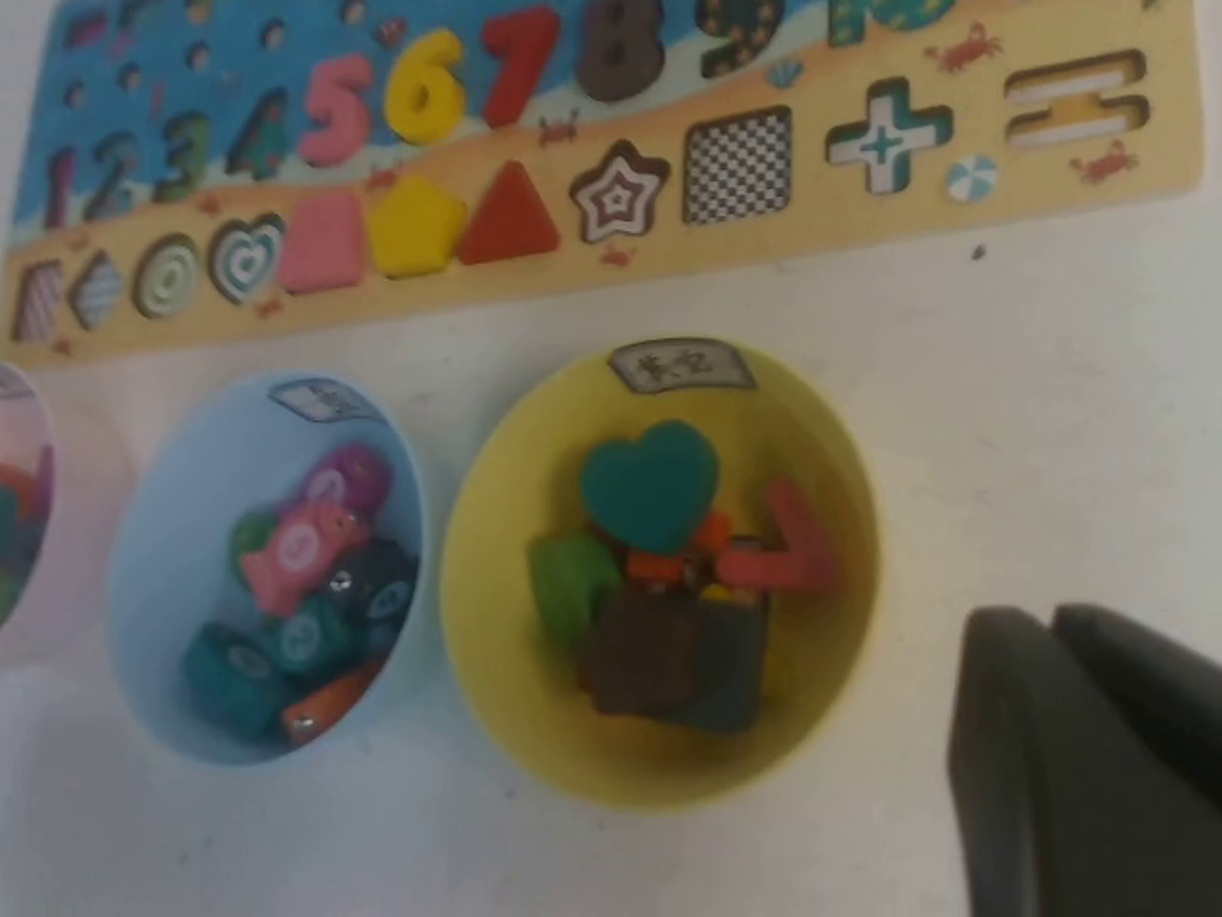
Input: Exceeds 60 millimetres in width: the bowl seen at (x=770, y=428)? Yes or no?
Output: yes
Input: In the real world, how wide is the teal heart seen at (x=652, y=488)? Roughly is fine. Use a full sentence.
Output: The true width of the teal heart seen at (x=652, y=488) is 38 millimetres.
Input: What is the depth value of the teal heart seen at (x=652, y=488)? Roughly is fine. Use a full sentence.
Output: Relative to the camera, the teal heart seen at (x=652, y=488) sits at a depth of 316 millimetres.
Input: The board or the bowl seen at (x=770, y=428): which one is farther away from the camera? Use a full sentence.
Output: Comparing how far the board and the bowl seen at (x=770, y=428) are from the camera, the farther is the board.
